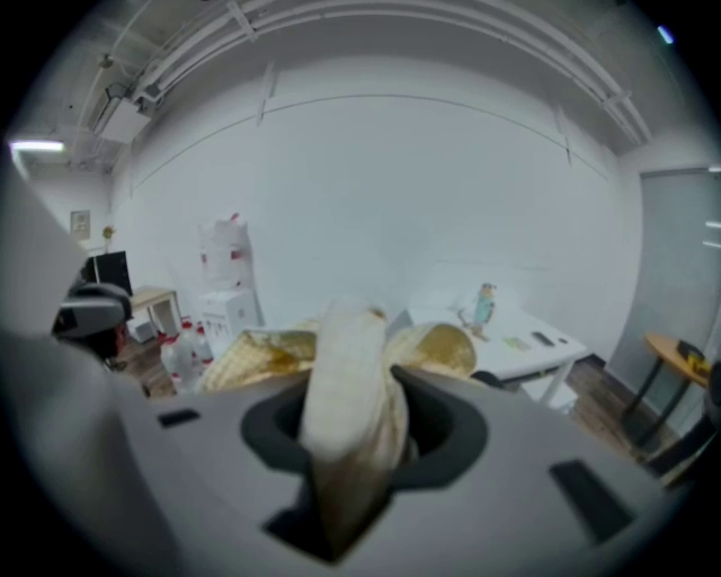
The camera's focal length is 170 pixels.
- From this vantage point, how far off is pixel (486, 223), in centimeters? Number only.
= 90.7
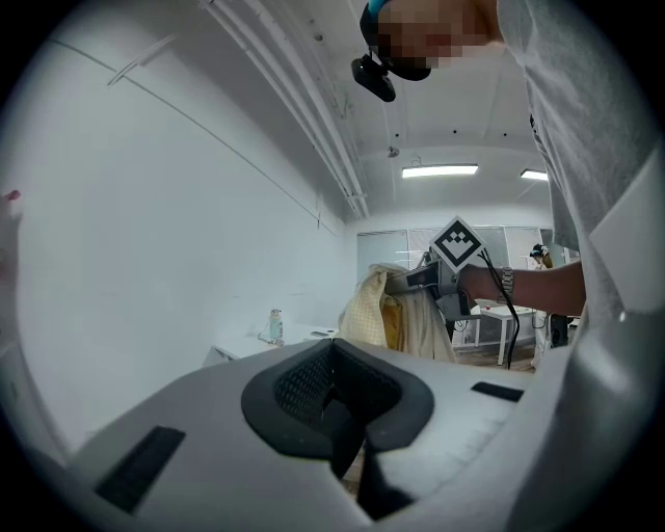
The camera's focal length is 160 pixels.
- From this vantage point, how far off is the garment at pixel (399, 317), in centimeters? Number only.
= 27.8
